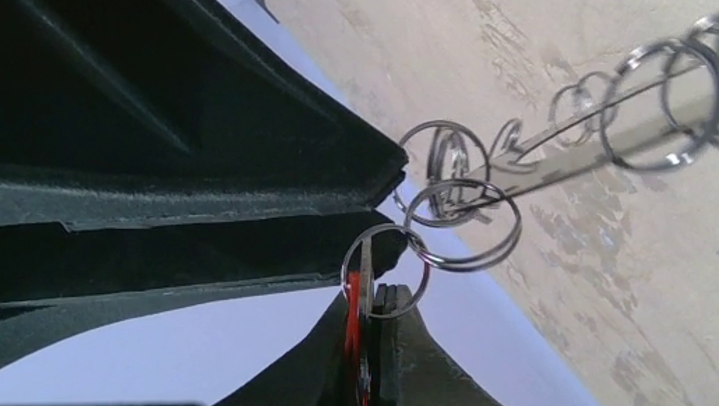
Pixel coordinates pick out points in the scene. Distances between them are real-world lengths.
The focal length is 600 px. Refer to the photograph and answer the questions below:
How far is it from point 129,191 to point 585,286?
1.661 feet

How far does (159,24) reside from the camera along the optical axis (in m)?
0.122

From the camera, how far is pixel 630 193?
416mm

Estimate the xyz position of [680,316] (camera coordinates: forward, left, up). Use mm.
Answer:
(439, -246, -87)

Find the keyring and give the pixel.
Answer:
(575,123)

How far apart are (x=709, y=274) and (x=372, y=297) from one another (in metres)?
0.356

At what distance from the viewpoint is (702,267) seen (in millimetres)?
392

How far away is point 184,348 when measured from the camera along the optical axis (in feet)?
2.322

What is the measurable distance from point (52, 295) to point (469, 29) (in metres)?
0.413

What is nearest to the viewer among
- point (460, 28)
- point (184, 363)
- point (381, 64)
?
point (460, 28)

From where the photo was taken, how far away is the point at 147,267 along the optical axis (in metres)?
0.132

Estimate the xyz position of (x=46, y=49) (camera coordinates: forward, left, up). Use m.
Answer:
(0.118, 0.059, 0.029)

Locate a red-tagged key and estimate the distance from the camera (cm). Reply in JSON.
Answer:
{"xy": [356, 348], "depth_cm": 10.6}

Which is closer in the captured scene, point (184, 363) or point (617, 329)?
point (617, 329)

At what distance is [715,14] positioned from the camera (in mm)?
287

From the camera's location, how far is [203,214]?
0.104 m

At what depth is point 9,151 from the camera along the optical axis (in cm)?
11.0

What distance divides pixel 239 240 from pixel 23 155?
43 mm

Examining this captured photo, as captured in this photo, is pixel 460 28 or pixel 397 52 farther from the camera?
pixel 397 52
